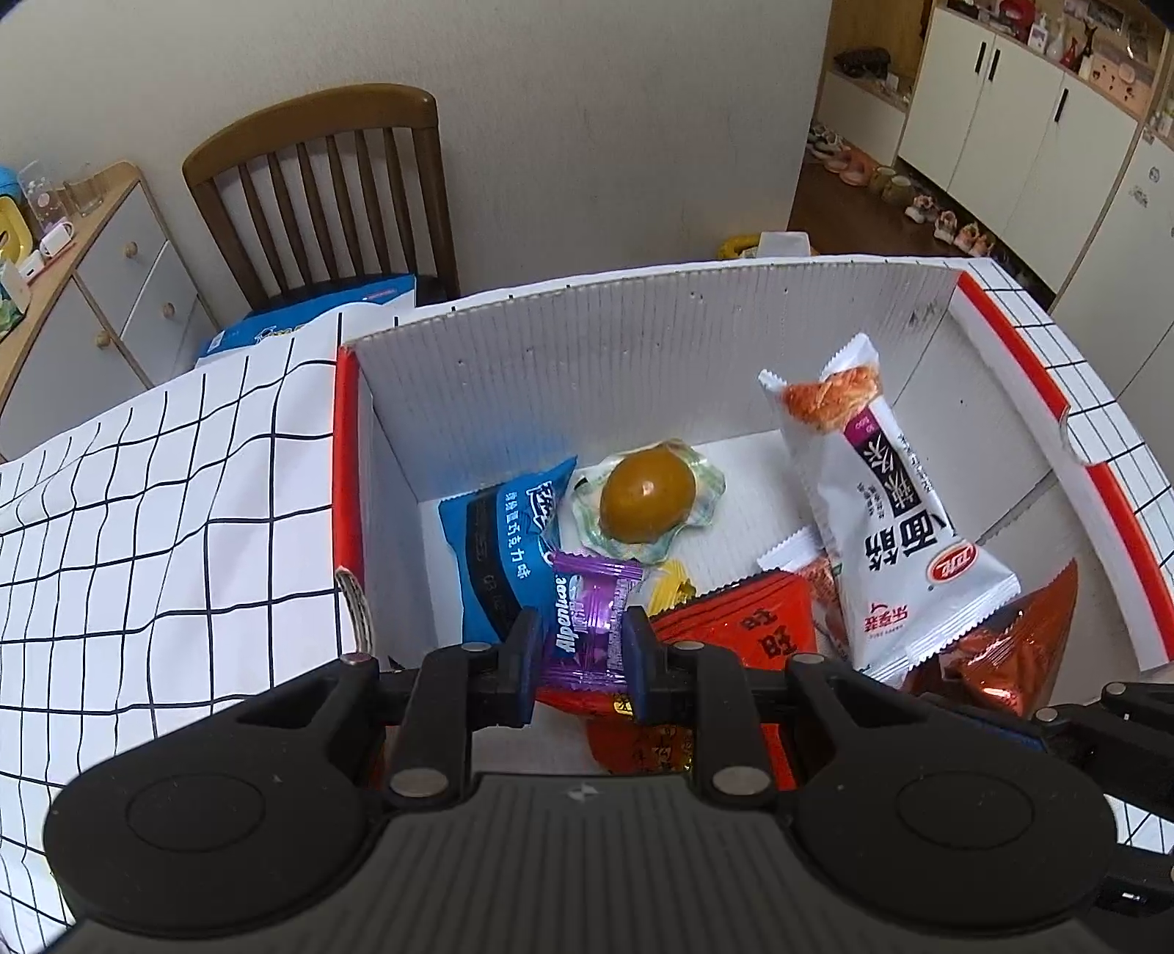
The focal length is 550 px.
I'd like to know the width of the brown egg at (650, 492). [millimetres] 46 millimetres or so.
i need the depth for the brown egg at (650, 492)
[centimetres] The camera is 22.8 centimetres from the brown egg at (650, 492).
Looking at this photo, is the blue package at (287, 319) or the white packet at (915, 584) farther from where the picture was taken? The blue package lies farther out.
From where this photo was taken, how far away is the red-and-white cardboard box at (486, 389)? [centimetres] Depth: 20.6 centimetres.
